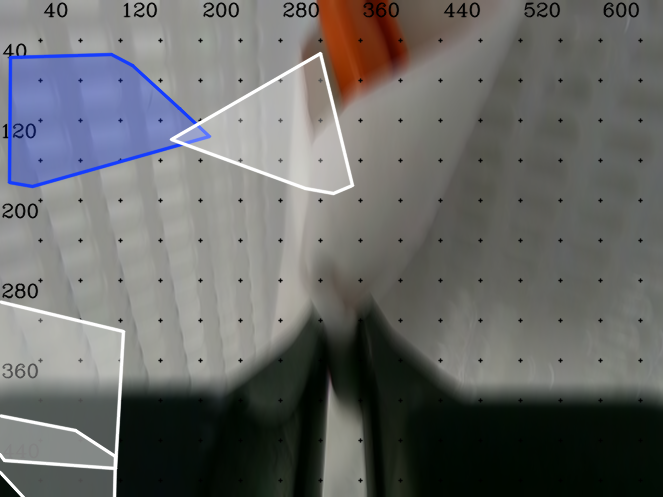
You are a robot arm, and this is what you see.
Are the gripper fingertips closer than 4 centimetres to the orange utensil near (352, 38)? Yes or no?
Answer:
No.
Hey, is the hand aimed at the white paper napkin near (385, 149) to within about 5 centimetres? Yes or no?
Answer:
No.
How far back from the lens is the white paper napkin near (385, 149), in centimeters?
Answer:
10.3
